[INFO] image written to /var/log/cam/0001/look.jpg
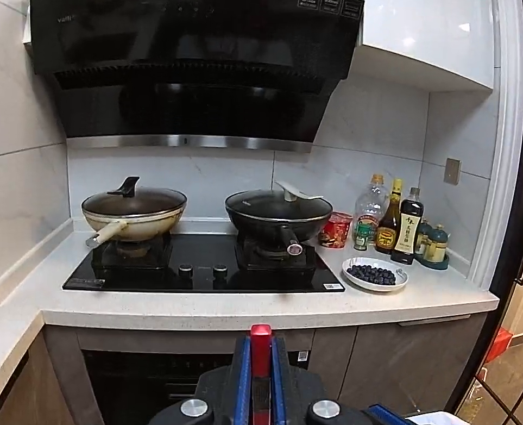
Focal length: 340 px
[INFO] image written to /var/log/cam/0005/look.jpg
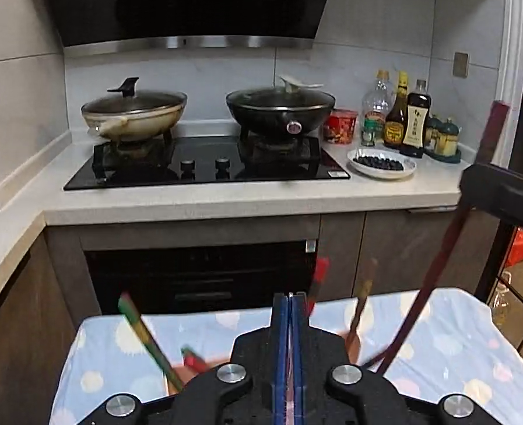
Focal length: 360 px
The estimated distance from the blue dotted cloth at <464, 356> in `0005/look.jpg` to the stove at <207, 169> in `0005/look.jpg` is 0.76 meters.
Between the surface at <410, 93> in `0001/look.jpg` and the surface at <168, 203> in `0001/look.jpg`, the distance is 1.07 meters.
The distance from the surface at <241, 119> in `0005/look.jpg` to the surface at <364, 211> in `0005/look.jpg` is 0.43 meters.
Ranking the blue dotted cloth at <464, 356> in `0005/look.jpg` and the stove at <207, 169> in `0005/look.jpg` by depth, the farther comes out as the stove.
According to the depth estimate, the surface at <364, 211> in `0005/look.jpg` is 0.87 meters from the camera.
